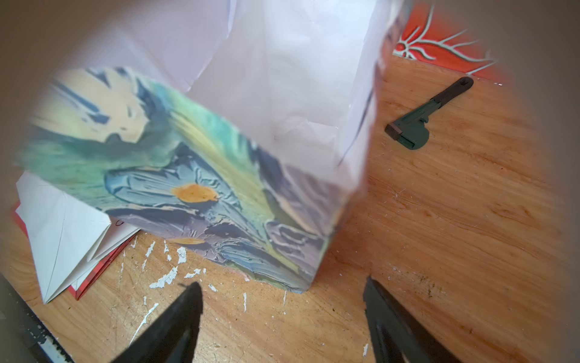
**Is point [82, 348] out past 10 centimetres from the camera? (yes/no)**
yes

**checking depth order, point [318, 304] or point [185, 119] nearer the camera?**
point [185, 119]

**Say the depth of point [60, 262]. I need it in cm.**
approx. 27.6 centimetres

